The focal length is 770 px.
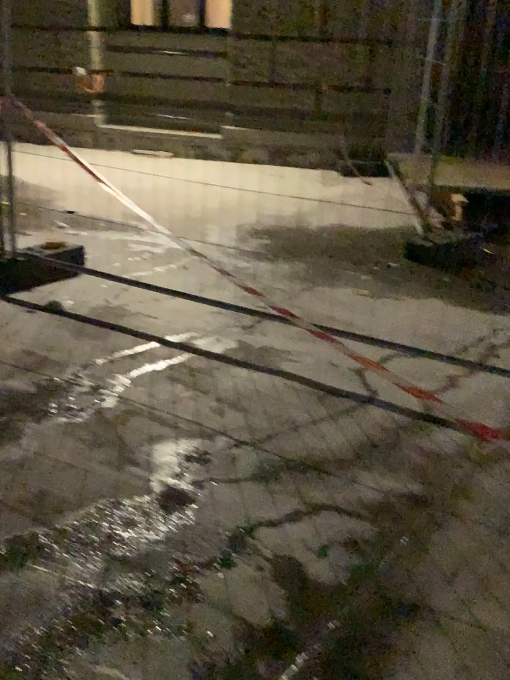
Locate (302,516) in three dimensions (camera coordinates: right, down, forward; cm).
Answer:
(15, 57, 247)

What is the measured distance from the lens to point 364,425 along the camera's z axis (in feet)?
10.2

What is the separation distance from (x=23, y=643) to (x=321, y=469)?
1.24 metres

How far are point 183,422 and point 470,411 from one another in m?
1.23

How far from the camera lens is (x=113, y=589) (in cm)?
207

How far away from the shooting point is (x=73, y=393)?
3.24m

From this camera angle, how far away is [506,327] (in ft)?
14.5

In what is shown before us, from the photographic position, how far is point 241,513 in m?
2.47

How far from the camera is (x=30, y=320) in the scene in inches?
159

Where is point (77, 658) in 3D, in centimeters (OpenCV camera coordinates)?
(-42, 76, 183)

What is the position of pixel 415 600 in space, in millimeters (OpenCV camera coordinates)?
(439, 712, 2108)

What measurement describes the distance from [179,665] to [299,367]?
1.94 metres

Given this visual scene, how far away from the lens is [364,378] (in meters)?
3.56

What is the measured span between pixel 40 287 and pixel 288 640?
121 inches

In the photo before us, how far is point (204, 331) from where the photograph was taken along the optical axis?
398cm

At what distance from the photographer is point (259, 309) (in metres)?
4.30

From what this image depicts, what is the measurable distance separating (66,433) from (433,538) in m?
1.39
